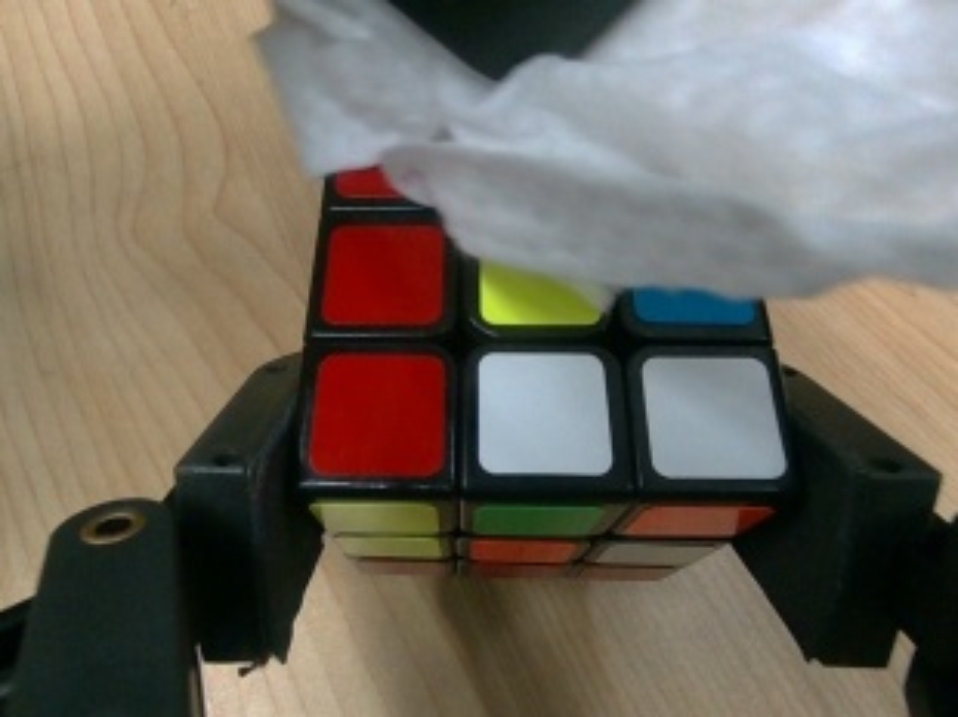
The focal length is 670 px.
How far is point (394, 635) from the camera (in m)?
0.14
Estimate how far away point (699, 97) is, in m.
0.07
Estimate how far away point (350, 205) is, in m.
0.09
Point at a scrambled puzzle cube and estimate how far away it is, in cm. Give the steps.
Location: (542, 437)
Endpoints: (308, 369), (780, 385)
Apparent size = √((780 - 308)² + (385 - 369)²) = 472 px
Actual size ≈ 5.5 cm
Depth = focal length × actual size / apparent size = 670 × 5.5 / 472 = 7.8 cm
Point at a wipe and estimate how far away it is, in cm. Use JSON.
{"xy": [789, 146], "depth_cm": 6.9}
